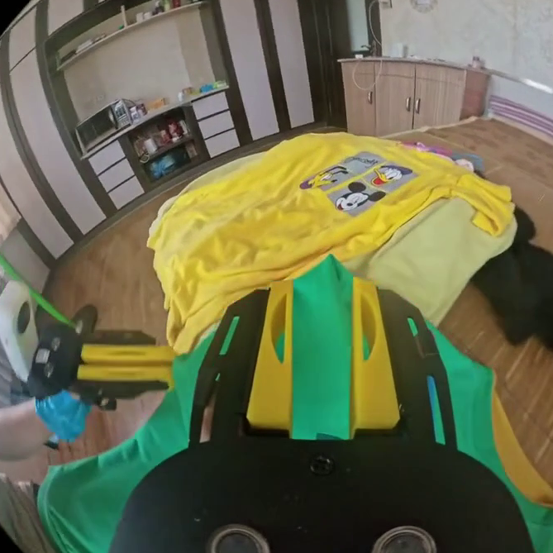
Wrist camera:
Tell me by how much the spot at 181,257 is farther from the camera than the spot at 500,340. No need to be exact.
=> It's 20 cm deeper.
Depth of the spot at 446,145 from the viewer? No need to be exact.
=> It's 71 cm away.
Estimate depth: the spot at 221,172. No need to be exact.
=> Estimated at 62 cm.
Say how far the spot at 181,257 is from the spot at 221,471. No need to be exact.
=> Somewhere around 43 cm.
